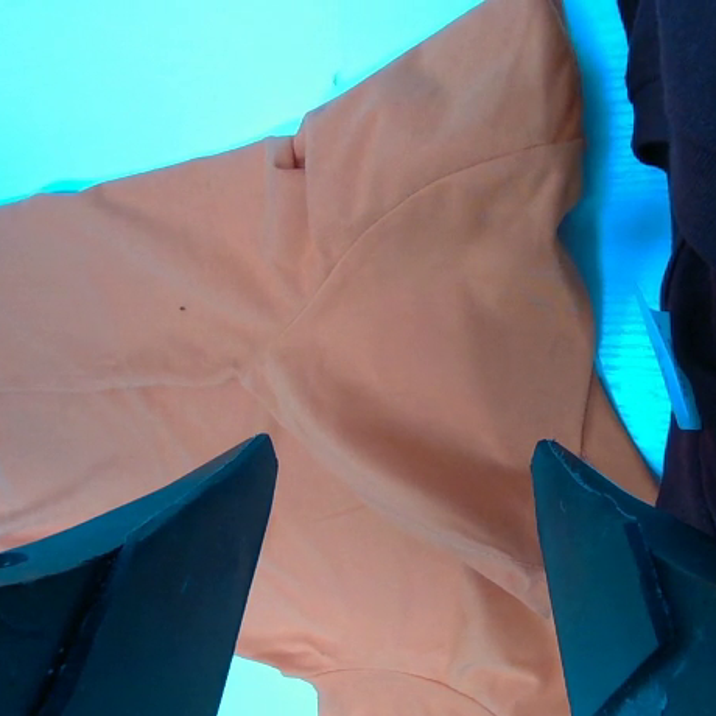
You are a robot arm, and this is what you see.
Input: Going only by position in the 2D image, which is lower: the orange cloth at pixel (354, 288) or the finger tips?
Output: the finger tips
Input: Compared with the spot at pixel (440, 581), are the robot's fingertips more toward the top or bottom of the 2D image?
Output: top
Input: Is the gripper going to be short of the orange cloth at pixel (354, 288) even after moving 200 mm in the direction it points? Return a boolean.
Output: false
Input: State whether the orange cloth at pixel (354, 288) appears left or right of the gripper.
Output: left
